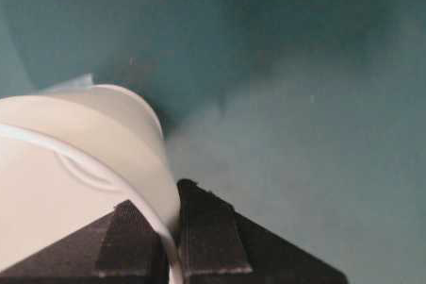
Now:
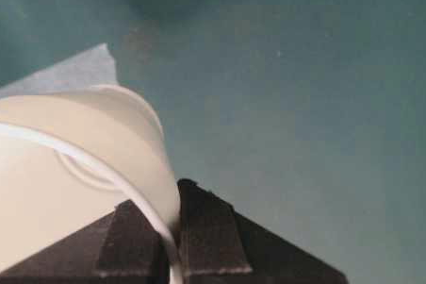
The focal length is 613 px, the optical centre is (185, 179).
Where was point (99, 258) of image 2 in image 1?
on the gripper
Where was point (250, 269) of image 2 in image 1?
on the gripper
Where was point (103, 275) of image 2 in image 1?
on the gripper
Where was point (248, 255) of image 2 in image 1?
on the gripper
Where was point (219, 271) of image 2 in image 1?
on the gripper
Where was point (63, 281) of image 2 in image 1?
on the gripper
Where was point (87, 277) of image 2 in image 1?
on the gripper
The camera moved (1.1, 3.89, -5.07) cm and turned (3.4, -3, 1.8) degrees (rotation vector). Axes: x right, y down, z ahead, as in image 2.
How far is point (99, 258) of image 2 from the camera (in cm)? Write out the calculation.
In image 1: it moves with the camera, so can't triangulate
Depth ≈ 9.8 cm
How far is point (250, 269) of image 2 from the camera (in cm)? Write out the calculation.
In image 1: it moves with the camera, so can't triangulate
Depth ≈ 9.2 cm
